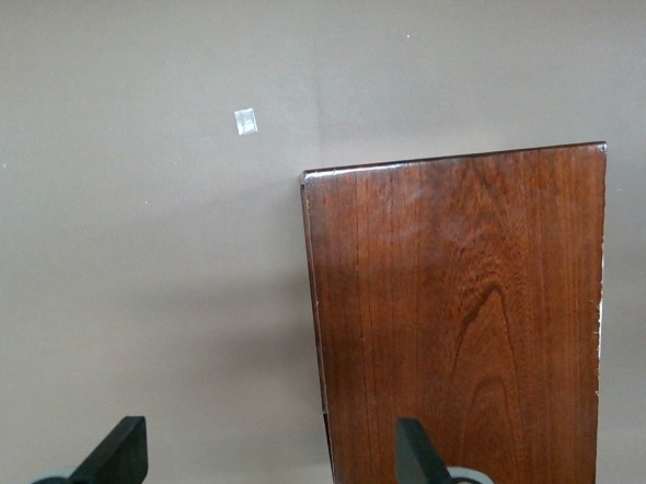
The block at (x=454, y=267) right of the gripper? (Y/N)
Y
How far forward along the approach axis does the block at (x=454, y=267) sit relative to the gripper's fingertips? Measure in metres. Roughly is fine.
roughly 0.21 m
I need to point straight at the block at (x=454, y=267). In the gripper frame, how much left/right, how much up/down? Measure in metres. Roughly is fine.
0.15 m to the right, then 0.04 m up
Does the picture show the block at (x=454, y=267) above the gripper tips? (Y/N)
Y
